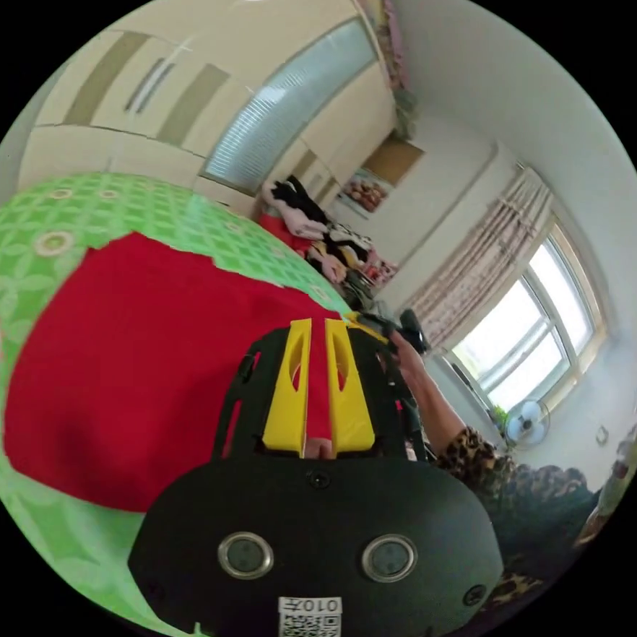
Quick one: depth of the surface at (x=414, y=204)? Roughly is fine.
roughly 2.0 m
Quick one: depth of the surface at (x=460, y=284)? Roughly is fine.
roughly 1.7 m
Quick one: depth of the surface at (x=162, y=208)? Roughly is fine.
roughly 0.4 m
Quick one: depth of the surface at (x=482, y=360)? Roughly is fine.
roughly 2.1 m
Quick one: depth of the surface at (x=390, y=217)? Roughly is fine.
roughly 2.1 m
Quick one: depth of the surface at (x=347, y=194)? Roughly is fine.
roughly 2.2 m
